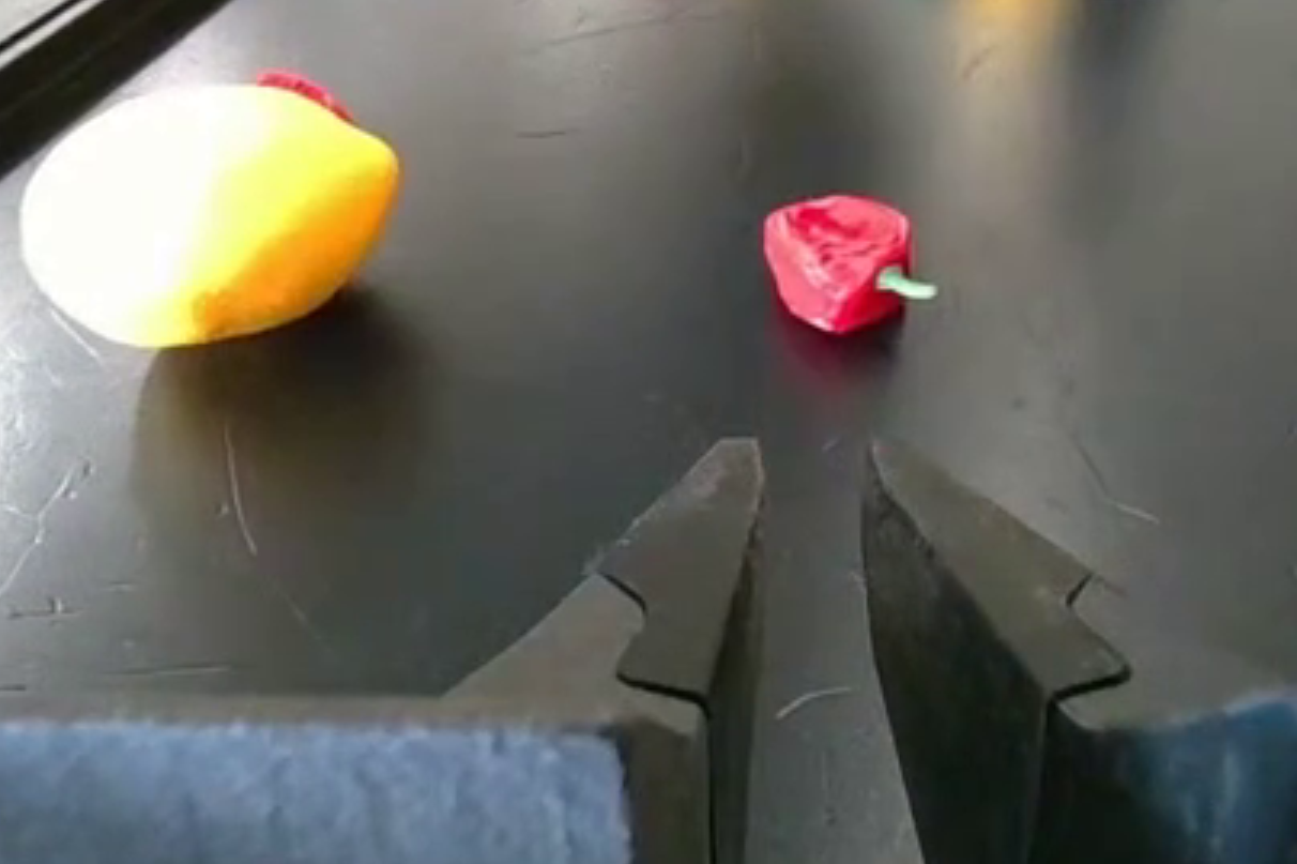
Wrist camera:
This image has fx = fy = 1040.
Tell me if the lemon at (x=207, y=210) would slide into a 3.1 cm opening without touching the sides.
no
